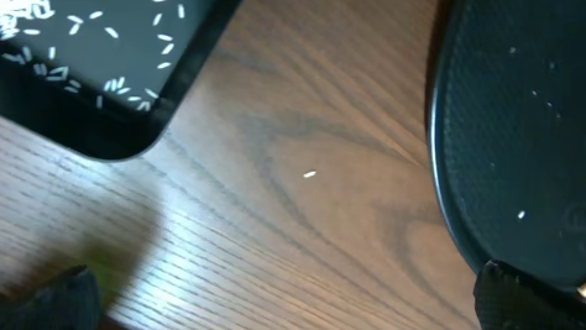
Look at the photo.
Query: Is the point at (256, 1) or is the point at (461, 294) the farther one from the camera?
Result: the point at (461, 294)
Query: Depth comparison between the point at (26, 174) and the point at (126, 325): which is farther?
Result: the point at (126, 325)
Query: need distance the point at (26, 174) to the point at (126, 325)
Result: around 4.4 in
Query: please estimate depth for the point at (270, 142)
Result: around 9.0 in
